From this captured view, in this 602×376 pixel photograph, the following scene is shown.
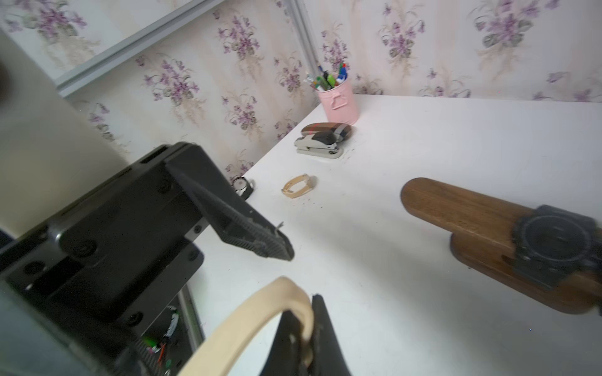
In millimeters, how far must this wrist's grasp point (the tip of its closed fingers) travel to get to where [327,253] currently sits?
291

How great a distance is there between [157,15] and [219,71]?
0.553 feet

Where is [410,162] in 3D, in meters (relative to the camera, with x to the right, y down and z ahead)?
(0.220, -0.047, 0.432)

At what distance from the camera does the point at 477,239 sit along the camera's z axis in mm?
226

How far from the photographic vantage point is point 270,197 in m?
0.549

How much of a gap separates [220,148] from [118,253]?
624 mm

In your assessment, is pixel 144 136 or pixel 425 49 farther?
pixel 144 136

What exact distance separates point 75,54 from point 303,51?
0.601m

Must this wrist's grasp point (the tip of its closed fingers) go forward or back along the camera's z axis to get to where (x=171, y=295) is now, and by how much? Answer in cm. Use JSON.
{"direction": "forward", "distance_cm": 3.4}

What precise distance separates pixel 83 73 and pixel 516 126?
0.863 m

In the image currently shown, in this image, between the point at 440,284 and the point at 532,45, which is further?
the point at 532,45

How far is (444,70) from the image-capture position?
51.2 centimetres

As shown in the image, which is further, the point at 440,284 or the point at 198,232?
the point at 440,284

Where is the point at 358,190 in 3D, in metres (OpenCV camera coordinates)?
(0.116, 0.006, 0.441)

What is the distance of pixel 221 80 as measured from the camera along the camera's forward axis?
2.064 feet

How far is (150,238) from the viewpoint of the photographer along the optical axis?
0.383ft

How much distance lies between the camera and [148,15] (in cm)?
48.9

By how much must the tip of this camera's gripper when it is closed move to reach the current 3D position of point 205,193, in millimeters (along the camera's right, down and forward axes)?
(-51, -47, 15)

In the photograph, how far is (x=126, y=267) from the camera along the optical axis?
109 millimetres

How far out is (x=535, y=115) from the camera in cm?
38.3

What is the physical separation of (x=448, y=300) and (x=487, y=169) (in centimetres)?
22.3

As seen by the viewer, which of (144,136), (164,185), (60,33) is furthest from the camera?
(144,136)

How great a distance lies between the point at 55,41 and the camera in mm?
423

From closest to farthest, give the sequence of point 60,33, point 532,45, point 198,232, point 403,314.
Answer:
point 198,232 → point 403,314 → point 532,45 → point 60,33

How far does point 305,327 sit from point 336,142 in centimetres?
51.7

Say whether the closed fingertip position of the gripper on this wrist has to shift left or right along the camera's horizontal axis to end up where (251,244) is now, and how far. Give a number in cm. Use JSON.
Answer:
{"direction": "left", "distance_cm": 3.2}

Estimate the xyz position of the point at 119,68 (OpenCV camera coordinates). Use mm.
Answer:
(-426, -256, 490)
